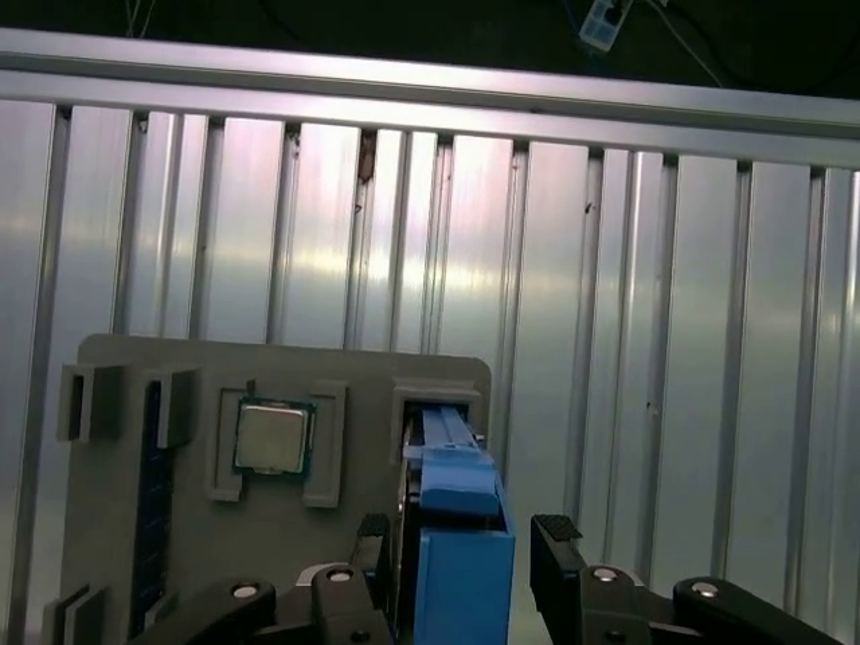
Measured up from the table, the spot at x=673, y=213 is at 0 in.
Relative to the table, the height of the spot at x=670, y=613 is 7 in.
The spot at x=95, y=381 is 1 in above the table.
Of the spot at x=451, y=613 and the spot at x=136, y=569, the spot at x=451, y=613 is higher.
